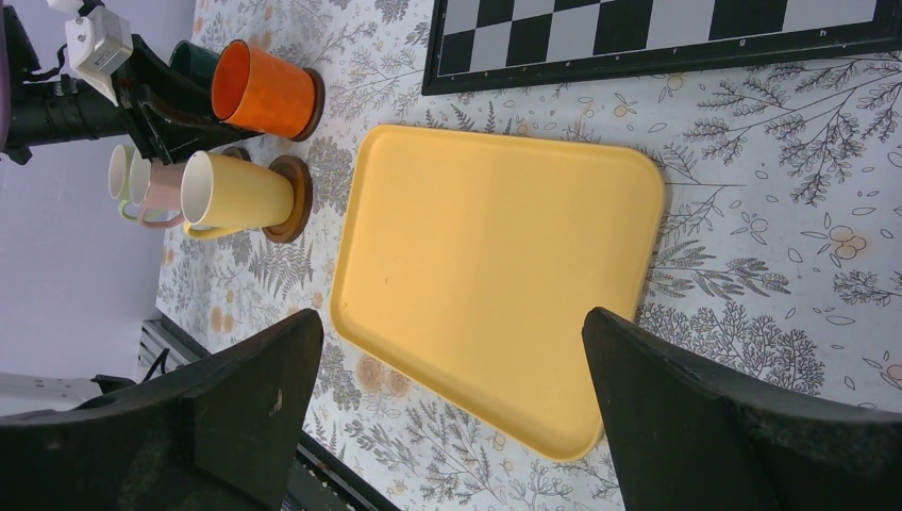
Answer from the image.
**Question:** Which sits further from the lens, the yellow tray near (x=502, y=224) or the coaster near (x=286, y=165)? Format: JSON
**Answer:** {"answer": "coaster"}

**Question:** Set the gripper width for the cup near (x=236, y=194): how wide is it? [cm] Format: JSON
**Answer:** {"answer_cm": 8.1}

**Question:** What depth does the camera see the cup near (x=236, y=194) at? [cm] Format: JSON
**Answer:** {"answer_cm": 49.3}

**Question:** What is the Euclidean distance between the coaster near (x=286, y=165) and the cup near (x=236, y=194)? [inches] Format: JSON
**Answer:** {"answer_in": 3.6}

